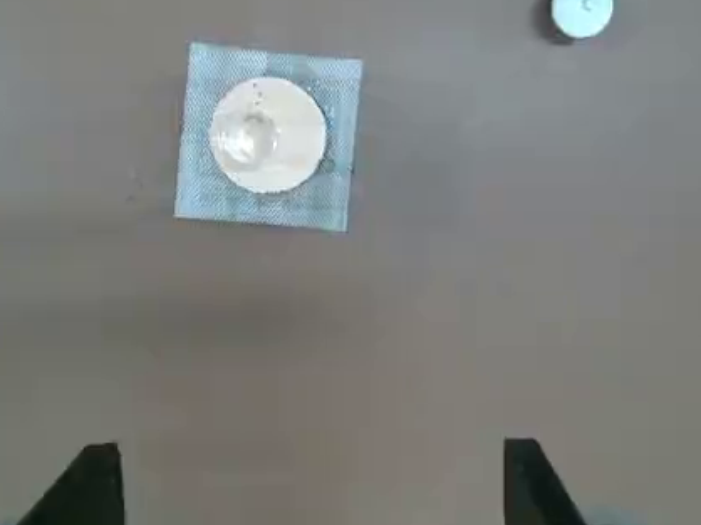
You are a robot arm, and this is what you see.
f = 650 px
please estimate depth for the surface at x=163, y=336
24.6 inches.
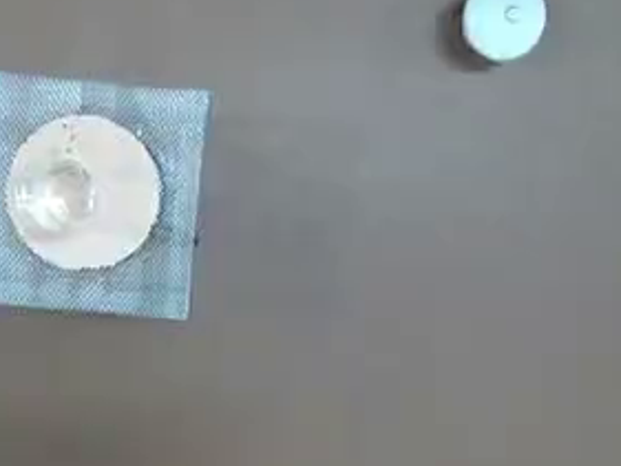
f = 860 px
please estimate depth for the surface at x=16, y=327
22.7 inches.
